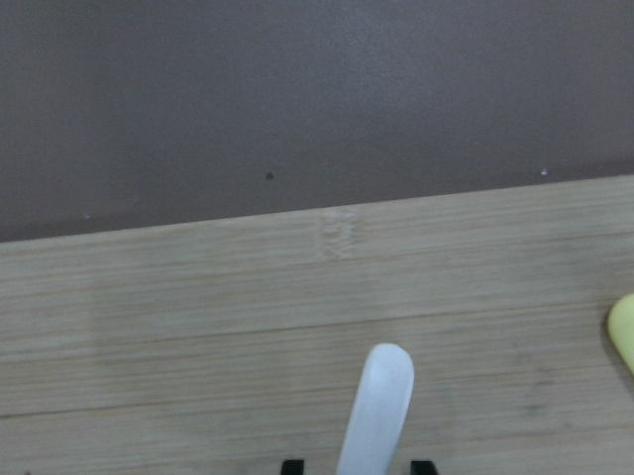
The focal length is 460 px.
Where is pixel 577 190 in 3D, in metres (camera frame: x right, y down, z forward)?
(0.091, -0.016, 0.161)

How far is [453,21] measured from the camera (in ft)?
0.59

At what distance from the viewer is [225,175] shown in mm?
184

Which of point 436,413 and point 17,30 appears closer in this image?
point 436,413

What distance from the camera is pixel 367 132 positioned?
0.18 metres

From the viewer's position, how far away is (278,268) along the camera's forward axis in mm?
165

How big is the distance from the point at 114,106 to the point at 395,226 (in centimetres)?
12.3

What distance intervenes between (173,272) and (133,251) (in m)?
0.02

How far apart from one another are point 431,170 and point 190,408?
12.7cm

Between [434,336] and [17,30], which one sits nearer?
[434,336]

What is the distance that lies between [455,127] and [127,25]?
5.46 inches

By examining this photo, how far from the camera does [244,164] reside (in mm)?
184

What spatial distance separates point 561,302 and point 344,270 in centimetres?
7.7

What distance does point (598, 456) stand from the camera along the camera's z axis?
15.9 cm

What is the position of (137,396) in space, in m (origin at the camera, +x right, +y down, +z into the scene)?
(-0.066, 0.058, 0.166)

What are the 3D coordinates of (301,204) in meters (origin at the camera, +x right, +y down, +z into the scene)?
(-0.007, -0.013, 0.182)

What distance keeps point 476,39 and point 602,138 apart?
6.2 centimetres

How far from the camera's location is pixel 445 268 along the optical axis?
162 millimetres

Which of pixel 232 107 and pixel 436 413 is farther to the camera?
pixel 232 107

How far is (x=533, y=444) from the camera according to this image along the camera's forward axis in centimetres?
16.0

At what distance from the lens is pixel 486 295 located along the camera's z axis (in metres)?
0.16
